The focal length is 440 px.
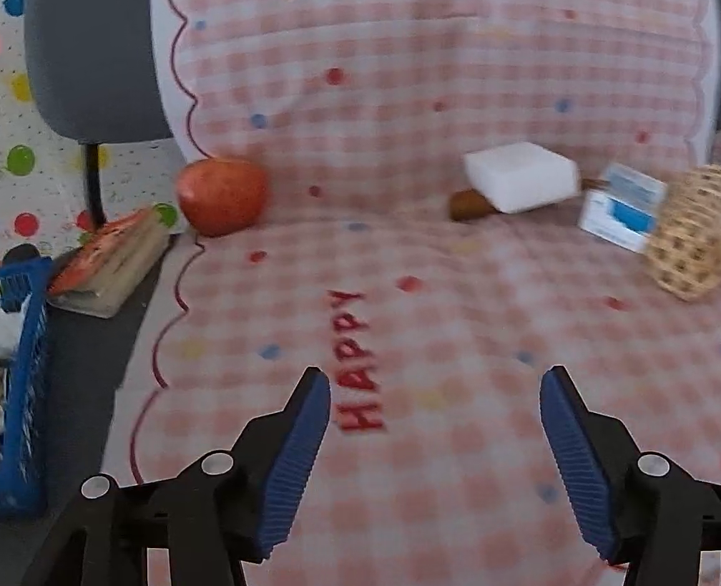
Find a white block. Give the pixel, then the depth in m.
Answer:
(522,177), 0.317 m

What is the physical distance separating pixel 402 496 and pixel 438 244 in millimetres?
209

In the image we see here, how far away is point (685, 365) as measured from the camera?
0.743 ft

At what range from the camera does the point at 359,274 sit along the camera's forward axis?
0.31 m

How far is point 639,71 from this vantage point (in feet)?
1.12

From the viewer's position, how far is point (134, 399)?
0.768 feet

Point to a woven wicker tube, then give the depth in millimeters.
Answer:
[701, 230], 244 millimeters

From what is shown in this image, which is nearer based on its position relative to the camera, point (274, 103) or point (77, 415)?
point (77, 415)

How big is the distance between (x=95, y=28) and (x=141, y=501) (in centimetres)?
39.1

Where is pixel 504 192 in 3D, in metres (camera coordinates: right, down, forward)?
(0.109, -0.077, 0.319)

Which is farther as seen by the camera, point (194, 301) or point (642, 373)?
point (194, 301)

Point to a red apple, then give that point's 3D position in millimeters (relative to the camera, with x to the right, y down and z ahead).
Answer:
(223, 194), at (-115, -79, 347)

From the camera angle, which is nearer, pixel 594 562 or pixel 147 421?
pixel 594 562

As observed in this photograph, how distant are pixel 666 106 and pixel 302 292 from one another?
16.58 inches

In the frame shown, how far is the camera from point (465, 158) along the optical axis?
1.285ft

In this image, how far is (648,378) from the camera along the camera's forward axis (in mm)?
220

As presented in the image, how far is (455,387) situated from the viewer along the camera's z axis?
0.22m

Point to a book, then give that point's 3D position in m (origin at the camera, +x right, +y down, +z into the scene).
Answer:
[110,266], at (-0.190, -0.017, 0.294)

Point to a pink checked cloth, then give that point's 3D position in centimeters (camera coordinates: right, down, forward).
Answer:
(428, 324), at (4.0, 1.9, 26.0)

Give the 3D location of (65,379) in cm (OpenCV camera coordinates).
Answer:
(-19.9, 5.9, 24.2)

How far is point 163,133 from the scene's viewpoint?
357mm

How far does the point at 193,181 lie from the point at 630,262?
37.2 cm
